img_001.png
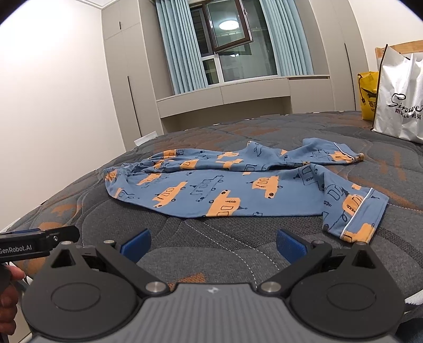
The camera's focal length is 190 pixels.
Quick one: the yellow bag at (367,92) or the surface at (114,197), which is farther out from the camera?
the yellow bag at (367,92)

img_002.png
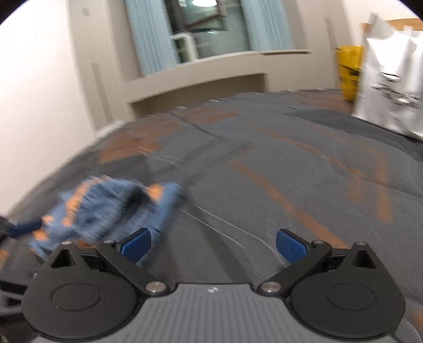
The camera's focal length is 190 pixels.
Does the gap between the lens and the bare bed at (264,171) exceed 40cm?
no

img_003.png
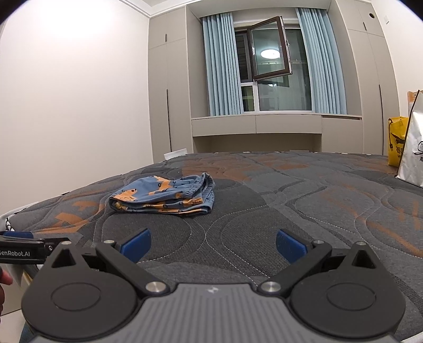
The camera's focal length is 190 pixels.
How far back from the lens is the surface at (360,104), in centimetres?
145cm

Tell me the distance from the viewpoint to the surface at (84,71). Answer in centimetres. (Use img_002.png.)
152cm

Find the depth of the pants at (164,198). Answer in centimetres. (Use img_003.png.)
39cm

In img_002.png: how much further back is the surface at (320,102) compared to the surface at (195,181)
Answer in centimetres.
39cm

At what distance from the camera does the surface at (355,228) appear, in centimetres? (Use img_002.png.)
17cm

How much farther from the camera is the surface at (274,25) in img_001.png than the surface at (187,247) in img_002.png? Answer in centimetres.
151cm

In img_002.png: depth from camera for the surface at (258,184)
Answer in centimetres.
28cm

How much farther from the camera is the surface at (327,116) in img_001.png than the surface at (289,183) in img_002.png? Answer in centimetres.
77cm

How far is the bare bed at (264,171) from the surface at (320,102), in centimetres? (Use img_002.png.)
64cm

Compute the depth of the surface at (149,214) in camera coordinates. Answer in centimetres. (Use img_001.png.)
30cm

